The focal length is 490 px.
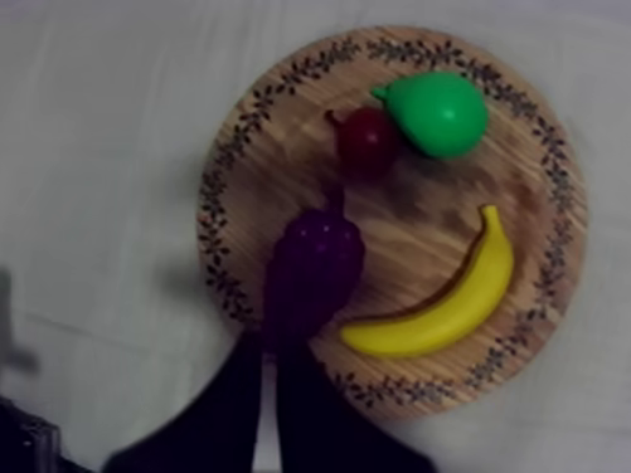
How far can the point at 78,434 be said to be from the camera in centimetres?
40.3

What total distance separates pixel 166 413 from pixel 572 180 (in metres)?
0.385

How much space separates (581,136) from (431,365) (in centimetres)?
21.9

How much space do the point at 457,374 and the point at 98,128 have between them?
1.227ft

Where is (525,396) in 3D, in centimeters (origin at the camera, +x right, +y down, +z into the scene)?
(16.8, 12.7, 34.9)

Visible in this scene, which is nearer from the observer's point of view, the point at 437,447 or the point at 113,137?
the point at 437,447

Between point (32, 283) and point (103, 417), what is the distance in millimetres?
147

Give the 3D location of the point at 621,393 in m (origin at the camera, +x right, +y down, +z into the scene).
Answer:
(0.257, 0.129, 0.336)

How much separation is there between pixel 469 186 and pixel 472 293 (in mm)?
85

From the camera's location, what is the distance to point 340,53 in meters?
0.375

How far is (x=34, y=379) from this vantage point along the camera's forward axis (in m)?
0.413

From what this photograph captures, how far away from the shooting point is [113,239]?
40.5 cm

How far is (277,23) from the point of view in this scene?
1.285 ft

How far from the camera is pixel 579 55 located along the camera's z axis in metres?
0.350

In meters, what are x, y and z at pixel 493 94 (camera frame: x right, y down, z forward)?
(0.140, -0.110, 0.355)

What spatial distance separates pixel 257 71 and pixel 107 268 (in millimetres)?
216

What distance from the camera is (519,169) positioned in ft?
1.153

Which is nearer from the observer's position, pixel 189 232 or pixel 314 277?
pixel 314 277

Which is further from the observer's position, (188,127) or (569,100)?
(188,127)

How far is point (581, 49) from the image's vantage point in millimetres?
350

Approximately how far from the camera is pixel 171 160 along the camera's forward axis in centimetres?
40.1
